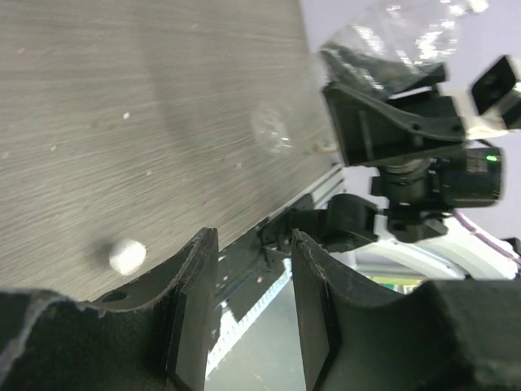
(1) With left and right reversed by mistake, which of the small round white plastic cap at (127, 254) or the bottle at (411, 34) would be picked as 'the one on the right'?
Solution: the small round white plastic cap
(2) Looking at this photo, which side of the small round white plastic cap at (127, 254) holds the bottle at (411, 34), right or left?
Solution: right
